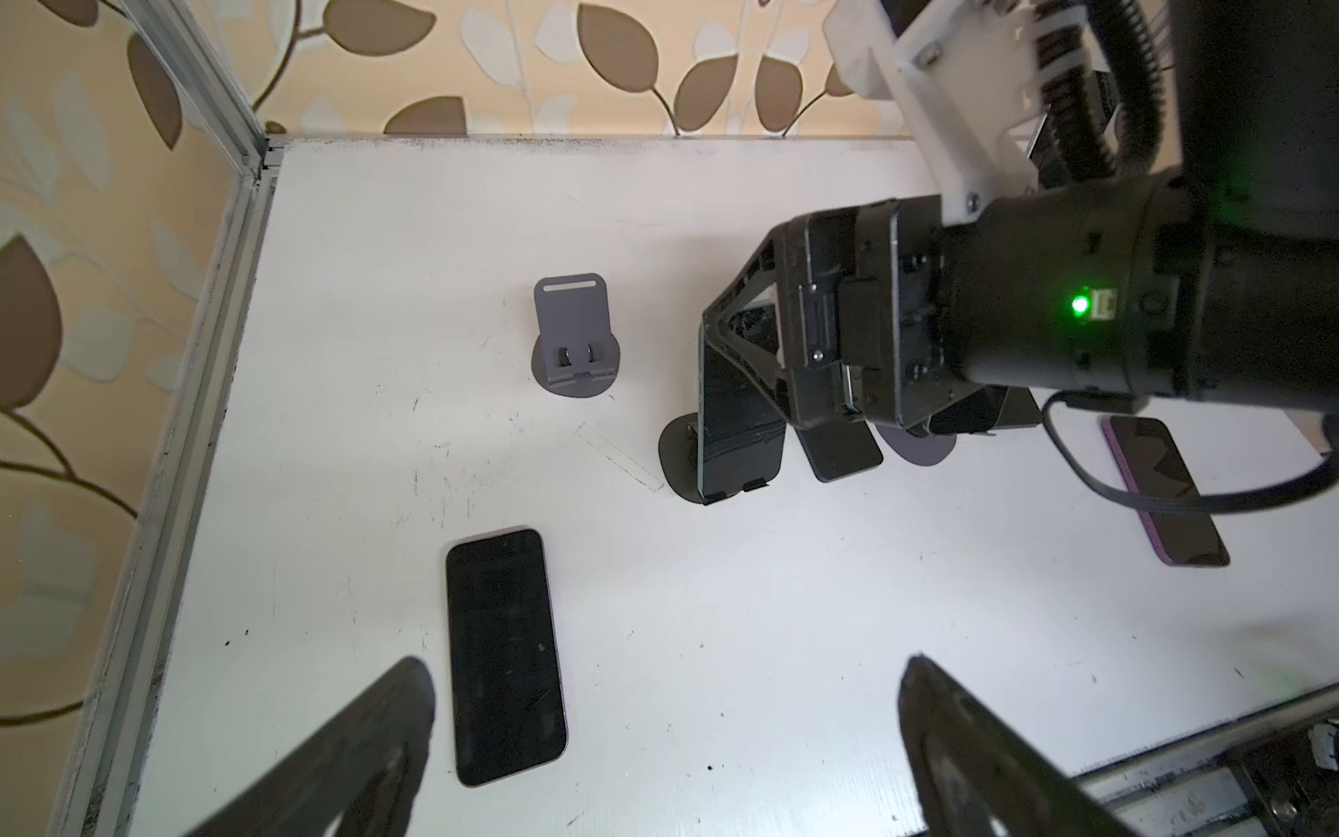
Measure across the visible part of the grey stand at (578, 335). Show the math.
Physical span ≈ 5.9 cm
Edge pixels: (540, 335), (612, 335)
Apparent span = 612 − 540 = 72 px
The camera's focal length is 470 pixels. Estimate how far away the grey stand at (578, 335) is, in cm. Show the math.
Depth = focal length × physical span / apparent span = 470 × 5.9 / 72 = 38.5 cm
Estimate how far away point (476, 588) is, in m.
0.34
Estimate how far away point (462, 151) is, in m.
0.56
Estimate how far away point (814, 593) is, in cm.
38.3
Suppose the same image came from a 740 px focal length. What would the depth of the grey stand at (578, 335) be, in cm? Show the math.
Depth = focal length × physical span / apparent span = 740 × 5.9 / 72 = 60.6 cm
